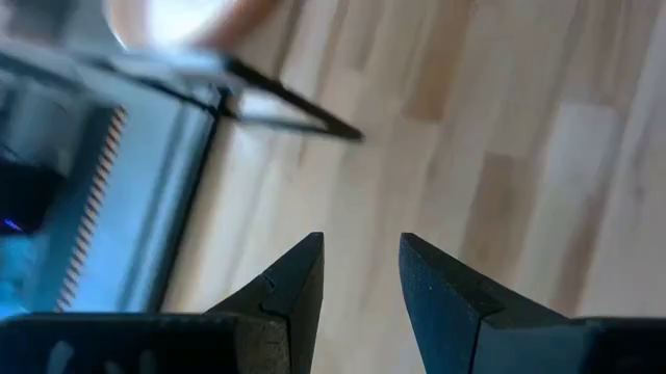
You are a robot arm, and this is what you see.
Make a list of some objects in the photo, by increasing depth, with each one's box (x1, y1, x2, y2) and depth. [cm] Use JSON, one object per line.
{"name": "black metal stand", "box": [77, 55, 364, 141], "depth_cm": 27.8}
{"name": "black electronic device", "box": [0, 159, 63, 235], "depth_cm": 230.4}

